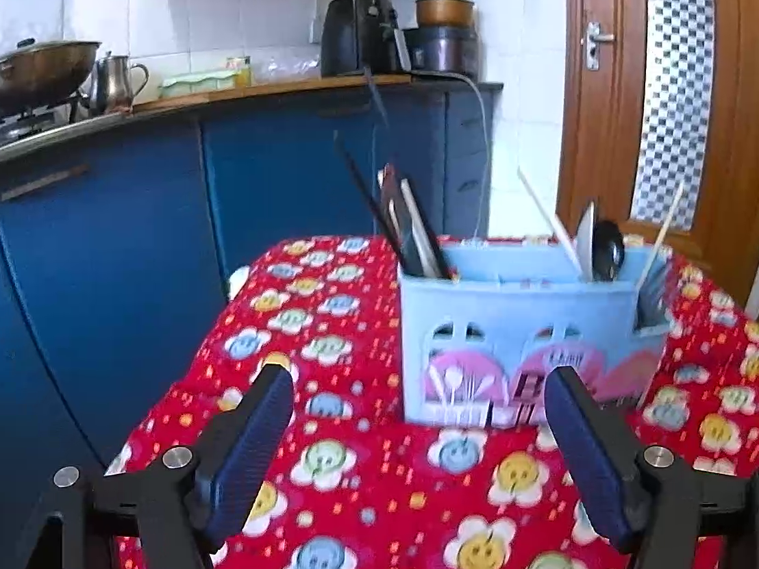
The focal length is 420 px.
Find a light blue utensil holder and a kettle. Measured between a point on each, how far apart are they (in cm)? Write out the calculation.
Light blue utensil holder: pixel (483, 339), depth ≈ 24.9 cm
Kettle: pixel (110, 92), depth ≈ 74.5 cm
Offset across the image ≈ 89.8 cm
Depth offset = 74.5 − 24.9 = 49.6 cm
Straight-line distance = √(offset across the image² + depth offset²) = √(89.8² + 49.6²) = 102.6 cm
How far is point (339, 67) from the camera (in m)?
1.21
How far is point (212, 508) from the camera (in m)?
0.06
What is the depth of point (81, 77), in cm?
55.7
